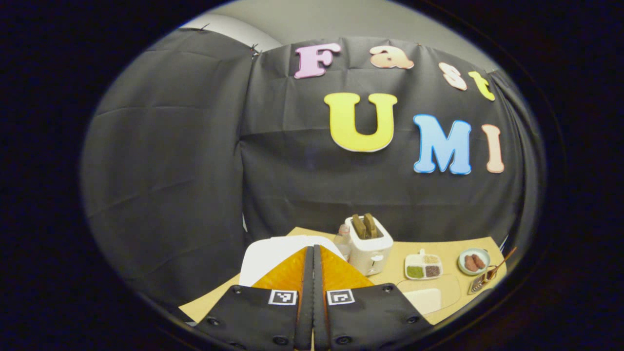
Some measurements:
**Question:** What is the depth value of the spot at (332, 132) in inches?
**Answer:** 29.0 in

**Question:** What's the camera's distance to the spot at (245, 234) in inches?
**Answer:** 41.4 in

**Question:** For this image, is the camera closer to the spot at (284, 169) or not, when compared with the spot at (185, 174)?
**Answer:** no

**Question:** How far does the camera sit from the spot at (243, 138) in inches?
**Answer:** 36.3 in

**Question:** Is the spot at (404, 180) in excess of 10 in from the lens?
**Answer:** yes

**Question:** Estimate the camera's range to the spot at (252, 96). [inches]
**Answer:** 34.0 in

